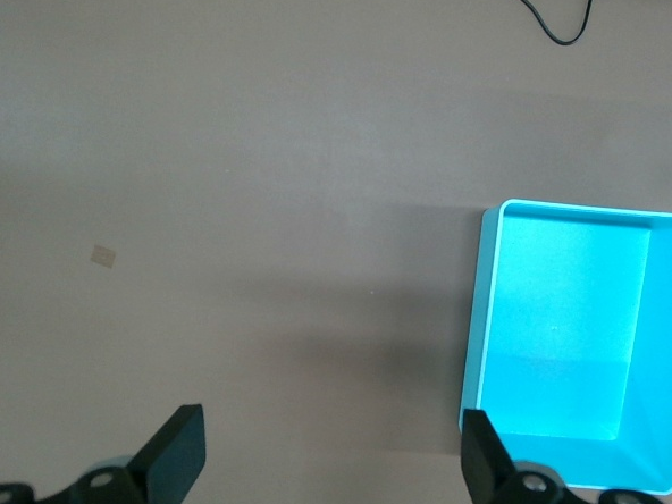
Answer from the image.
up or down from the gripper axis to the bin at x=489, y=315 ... down
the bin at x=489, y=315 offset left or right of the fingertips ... 0.151 m right
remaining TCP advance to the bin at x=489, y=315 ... 0.318 m
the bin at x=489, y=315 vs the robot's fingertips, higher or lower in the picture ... higher
